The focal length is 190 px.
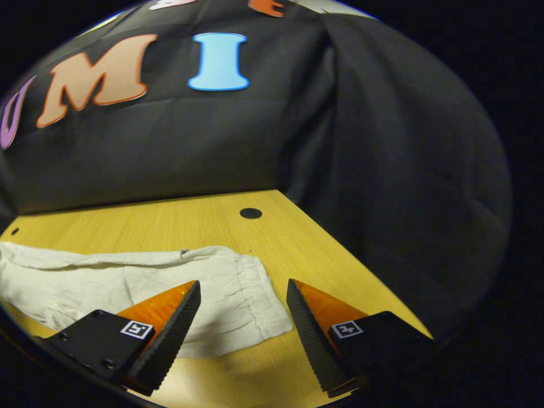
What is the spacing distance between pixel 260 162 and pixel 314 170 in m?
0.226

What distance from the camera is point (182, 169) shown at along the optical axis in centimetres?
47.6

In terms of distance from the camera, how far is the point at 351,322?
69 millimetres

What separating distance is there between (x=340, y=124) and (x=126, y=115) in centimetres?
72.0

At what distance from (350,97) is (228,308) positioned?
2.622 ft

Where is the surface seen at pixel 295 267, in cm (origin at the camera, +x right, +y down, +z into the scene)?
(4.1, 11.7, 28.1)

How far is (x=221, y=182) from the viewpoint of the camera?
560 millimetres

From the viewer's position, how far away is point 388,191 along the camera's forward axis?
522mm

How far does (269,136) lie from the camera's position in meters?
0.545

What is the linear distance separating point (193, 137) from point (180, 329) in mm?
499

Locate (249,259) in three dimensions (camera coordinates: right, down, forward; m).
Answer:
(-0.032, 0.095, 0.259)

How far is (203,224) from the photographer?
0.375 metres

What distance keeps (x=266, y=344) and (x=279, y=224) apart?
29.8cm

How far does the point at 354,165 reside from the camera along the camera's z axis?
2.027 ft

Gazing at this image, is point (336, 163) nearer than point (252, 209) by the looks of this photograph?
No

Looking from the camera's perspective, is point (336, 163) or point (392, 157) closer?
point (392, 157)

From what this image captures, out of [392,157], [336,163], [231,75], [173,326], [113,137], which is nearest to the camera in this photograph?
[173,326]

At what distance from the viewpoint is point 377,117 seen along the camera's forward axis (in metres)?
0.489

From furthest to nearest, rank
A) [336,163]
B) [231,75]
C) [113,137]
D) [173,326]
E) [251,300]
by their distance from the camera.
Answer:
[336,163], [231,75], [113,137], [251,300], [173,326]

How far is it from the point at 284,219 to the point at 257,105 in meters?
0.382

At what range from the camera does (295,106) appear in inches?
20.88

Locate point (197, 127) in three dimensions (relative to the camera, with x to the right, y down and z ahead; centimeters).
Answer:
(-19.6, -24.1, 43.1)
